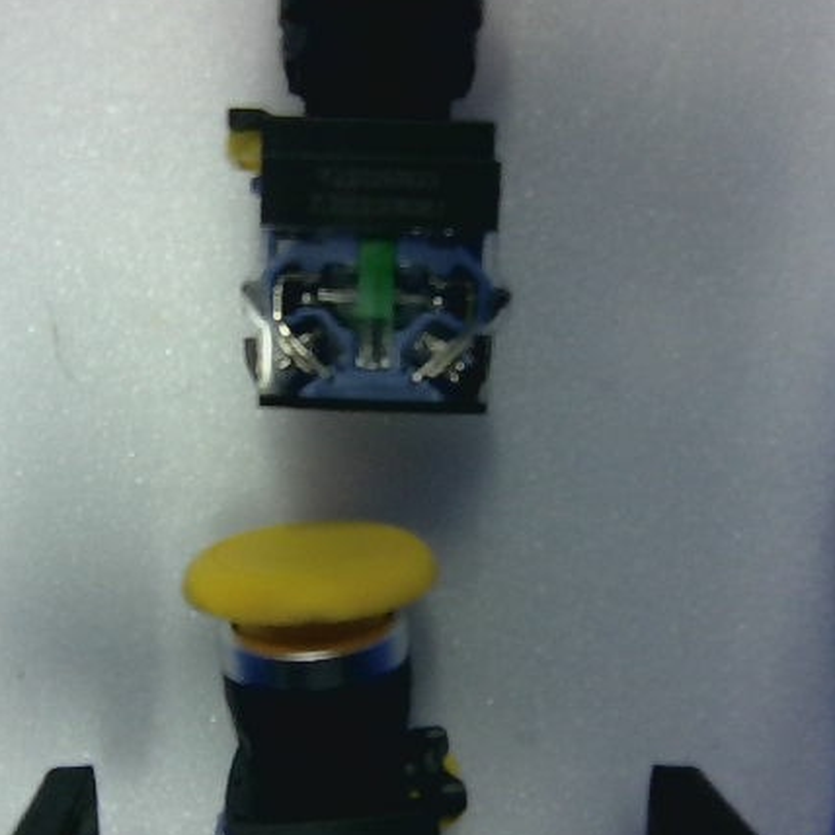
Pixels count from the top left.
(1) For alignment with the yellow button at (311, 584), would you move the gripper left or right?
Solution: left
